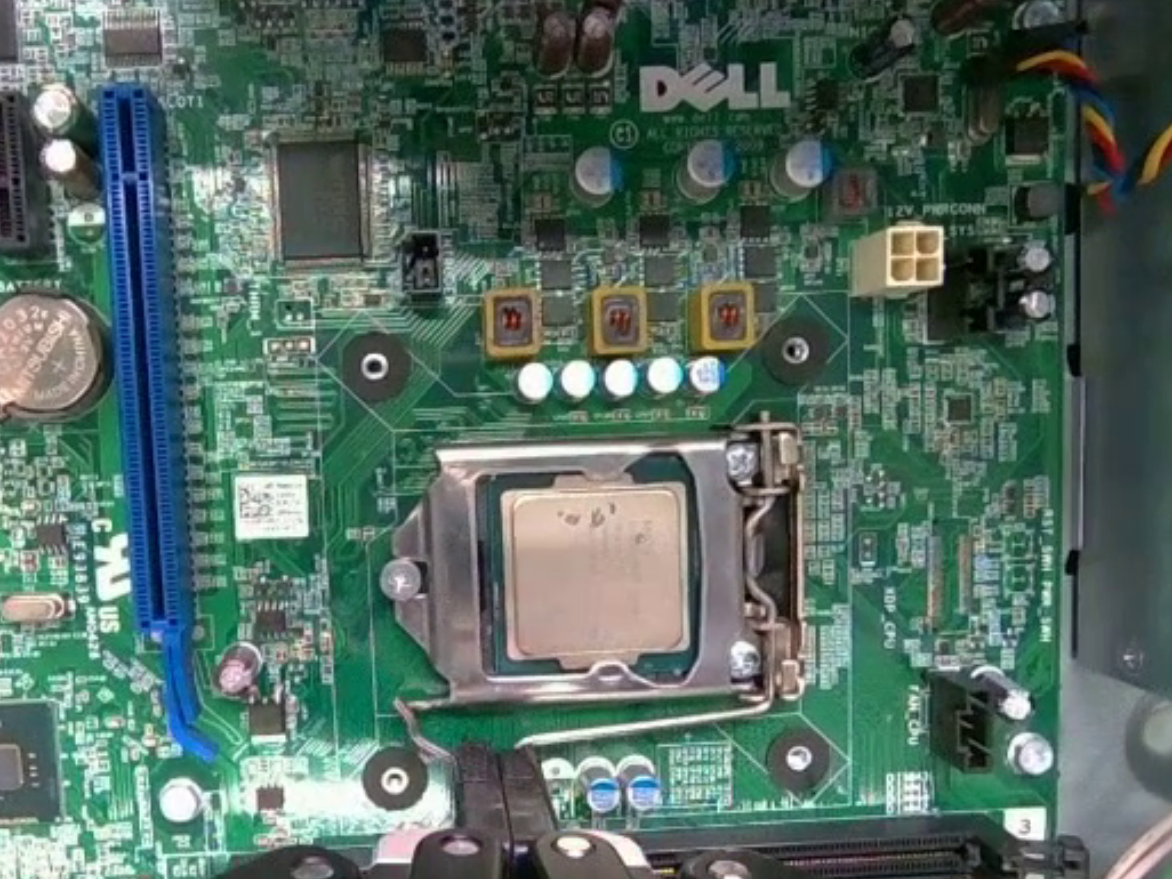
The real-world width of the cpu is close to 32 mm.
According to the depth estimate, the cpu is 159 mm from the camera.
